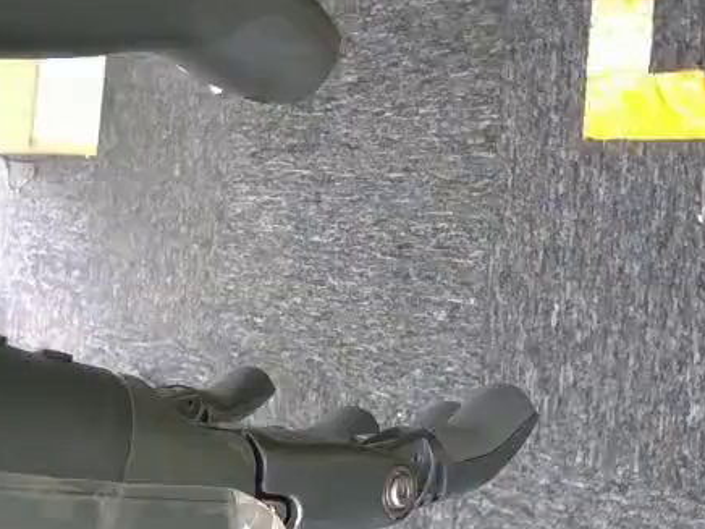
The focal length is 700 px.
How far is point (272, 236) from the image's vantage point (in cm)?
92.6

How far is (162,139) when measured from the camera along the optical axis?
43.98 inches

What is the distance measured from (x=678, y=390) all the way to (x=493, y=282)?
0.640 feet

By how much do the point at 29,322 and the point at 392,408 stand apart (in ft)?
3.155

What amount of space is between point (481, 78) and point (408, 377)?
32.7 cm

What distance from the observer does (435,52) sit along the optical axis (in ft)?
2.459

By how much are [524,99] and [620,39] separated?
0.334ft

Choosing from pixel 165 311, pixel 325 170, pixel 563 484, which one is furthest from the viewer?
pixel 165 311

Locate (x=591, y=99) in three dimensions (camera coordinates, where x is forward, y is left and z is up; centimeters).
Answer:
(63.2, -21.7, 15.0)

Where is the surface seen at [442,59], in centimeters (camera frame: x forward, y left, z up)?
(74.5, -9.6, 22.1)

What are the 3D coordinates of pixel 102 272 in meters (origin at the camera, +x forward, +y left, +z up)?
(1.236, 0.443, -0.014)

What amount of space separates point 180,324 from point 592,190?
66.7 centimetres

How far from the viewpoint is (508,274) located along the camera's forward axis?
2.260ft

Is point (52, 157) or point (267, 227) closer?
point (267, 227)

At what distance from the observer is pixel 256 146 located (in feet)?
3.131

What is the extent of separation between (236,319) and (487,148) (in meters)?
0.444

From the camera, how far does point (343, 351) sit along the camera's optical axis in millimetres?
834

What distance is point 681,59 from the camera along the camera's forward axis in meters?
0.580

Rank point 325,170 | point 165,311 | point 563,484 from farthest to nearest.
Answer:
point 165,311, point 325,170, point 563,484

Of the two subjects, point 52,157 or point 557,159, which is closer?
point 557,159

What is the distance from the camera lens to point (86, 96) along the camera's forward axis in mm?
1295

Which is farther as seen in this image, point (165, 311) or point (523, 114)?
point (165, 311)

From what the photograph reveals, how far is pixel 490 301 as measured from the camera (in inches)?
27.63
